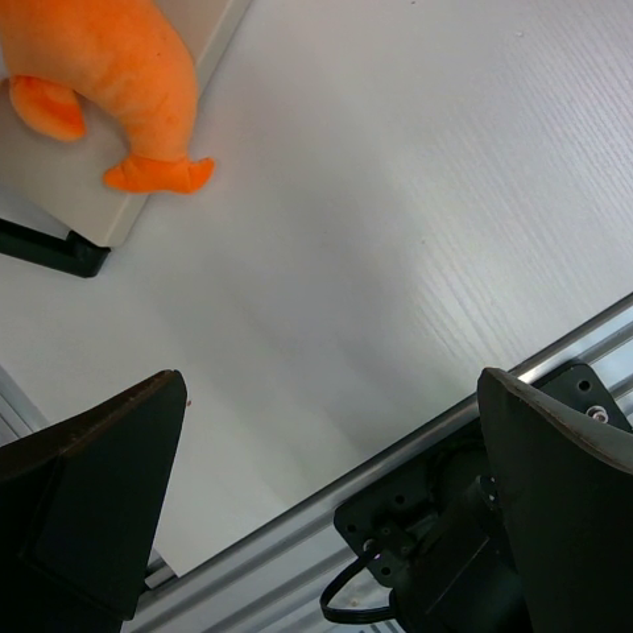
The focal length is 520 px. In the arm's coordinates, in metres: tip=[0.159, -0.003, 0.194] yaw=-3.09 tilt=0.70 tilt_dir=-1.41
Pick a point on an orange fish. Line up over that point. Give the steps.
Orange fish: pixel (108, 66)
Spot straight below the gripper: (358, 295)
Gap right in the image ~ -0.113 m
Gap up in the image ~ 0.119 m
Image right, in the arm's axes = (cos(yaw), sin(yaw)) = (cos(-3.09), sin(-3.09)) = (-0.999, -0.052)
Image up, in the arm's axes = (-sin(yaw), cos(yaw)) = (0.052, -0.999)
Move = gap right * image right + gap up * image up = -0.113 * (-0.999, -0.052) + 0.119 * (0.052, -0.999) = (0.119, -0.113) m
New position = tip + move = (0.159, -0.003) + (0.119, -0.113) = (0.278, -0.116) m
Distance to move = sqrt(0.119**2 + (-0.113)**2) = 0.164 m
Lined up to begin with (within 0.02 m)? 0.164 >= 0.02, so no
